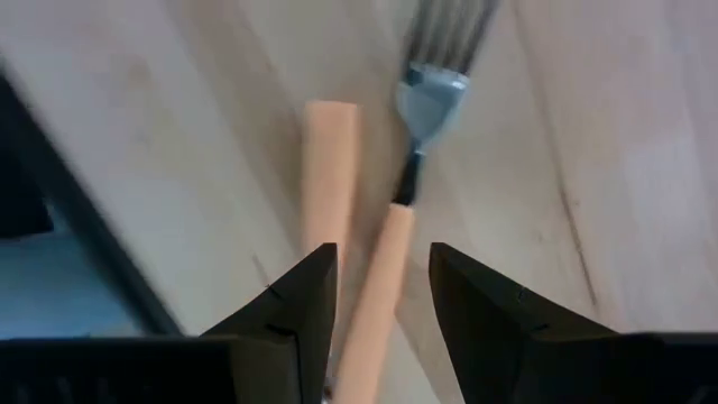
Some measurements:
How far am I from the orange-handled forks, measured at the fingertips?
=> Distance from the claw tips to the orange-handled forks is estimated at 0.046 m.
